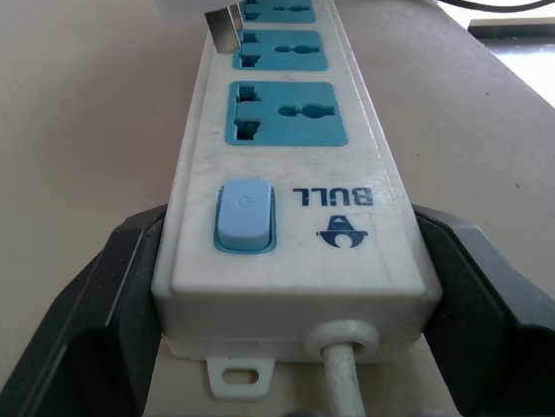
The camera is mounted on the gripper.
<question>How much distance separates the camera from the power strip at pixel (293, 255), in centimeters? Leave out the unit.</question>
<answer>7.9</answer>
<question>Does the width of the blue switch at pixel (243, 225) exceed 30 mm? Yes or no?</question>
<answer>no</answer>
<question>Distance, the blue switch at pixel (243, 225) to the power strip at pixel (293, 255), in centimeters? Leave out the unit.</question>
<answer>1.2</answer>
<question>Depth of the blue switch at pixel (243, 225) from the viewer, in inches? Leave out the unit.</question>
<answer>3.1</answer>
